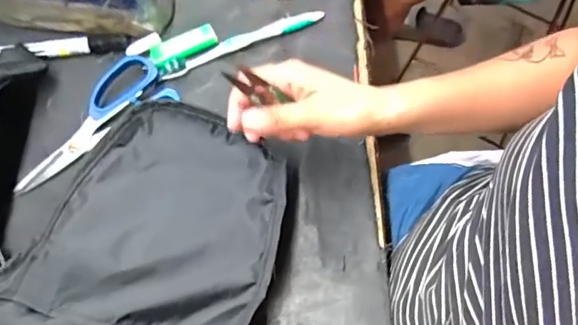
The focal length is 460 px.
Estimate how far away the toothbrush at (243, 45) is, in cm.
47.4
